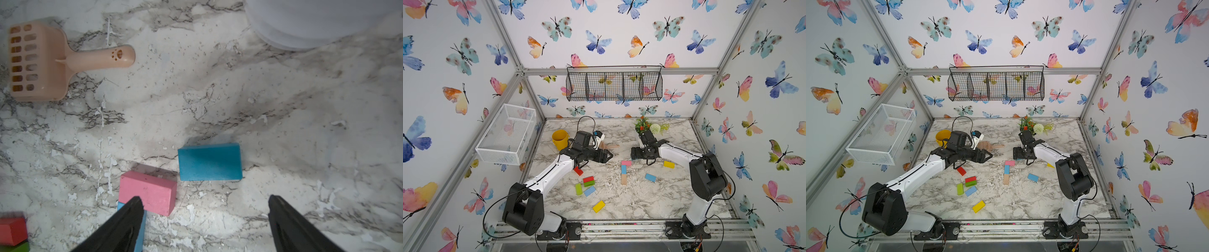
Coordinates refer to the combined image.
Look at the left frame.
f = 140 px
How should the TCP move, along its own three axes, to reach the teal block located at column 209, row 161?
0.6 centimeters to the right, then 0.1 centimeters up, then 4.1 centimeters forward
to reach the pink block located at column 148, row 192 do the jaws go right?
nope
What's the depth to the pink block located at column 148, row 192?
~14.6 centimeters
